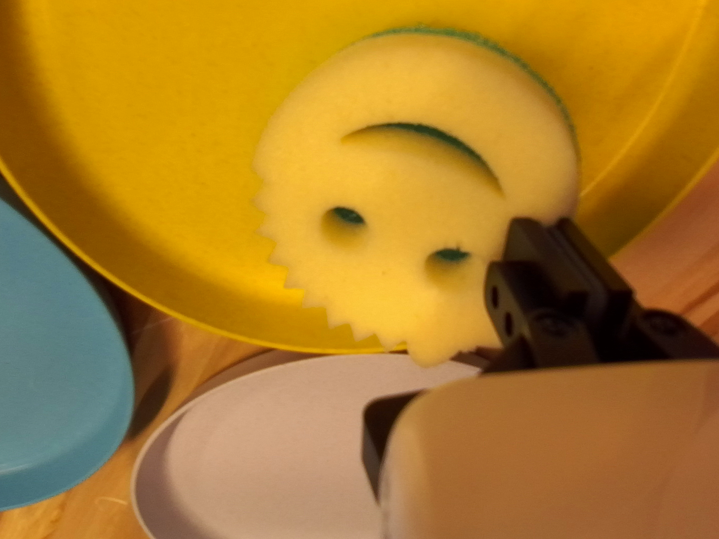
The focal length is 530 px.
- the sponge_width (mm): 77
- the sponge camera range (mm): 157
